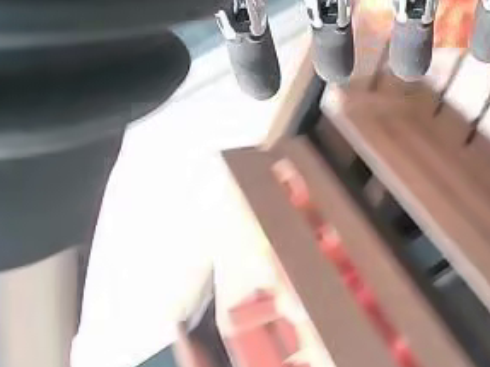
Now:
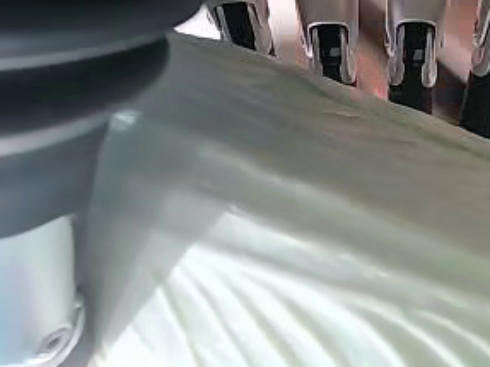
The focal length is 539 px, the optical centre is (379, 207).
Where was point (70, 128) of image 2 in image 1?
on the gripper
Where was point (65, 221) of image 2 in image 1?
on the gripper
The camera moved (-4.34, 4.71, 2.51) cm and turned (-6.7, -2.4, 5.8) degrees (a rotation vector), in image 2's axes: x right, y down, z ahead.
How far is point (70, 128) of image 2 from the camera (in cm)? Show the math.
Same point in image 1: it moves with the camera, so can't triangulate
Estimated depth ≈ 6.1 cm
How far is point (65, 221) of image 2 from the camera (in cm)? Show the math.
Same point in image 1: it moves with the camera, so can't triangulate
Estimated depth ≈ 7.3 cm
